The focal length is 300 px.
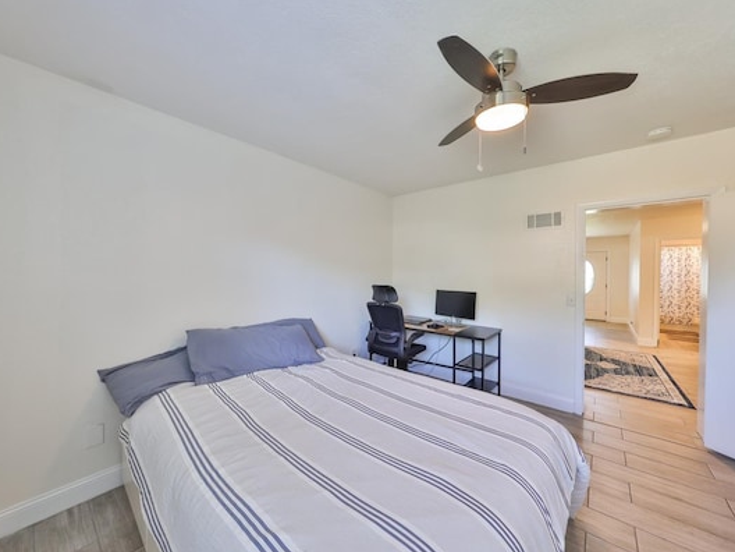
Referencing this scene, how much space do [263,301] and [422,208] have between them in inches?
98.2

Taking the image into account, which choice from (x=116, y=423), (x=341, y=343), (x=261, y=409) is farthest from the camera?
(x=341, y=343)

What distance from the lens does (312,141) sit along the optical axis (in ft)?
8.56

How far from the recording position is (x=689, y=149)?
2541 mm

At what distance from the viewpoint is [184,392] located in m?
1.80

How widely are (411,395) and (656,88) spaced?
93.2 inches

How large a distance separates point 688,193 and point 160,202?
416 centimetres

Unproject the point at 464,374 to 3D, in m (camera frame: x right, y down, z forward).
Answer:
(1.21, 1.23, 3.89)

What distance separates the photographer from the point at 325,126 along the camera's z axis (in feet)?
7.65

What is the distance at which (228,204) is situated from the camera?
2.54m

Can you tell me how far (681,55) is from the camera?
1595 mm

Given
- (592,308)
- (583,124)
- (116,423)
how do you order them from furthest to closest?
(592,308) → (583,124) → (116,423)

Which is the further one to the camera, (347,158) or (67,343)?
(347,158)

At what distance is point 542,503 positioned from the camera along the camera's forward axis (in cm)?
112

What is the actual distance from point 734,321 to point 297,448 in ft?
10.7

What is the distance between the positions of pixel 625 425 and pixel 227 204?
13.3ft

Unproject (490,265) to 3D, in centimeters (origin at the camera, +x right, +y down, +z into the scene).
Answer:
(145, -13, 364)

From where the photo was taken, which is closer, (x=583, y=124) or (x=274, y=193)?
(x=583, y=124)

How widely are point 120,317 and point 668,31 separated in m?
3.40

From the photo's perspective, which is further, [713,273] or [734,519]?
[713,273]

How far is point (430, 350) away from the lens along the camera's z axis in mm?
4128

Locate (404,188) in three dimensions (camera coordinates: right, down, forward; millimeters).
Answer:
(489, -1173, 4068)

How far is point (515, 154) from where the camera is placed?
2899mm
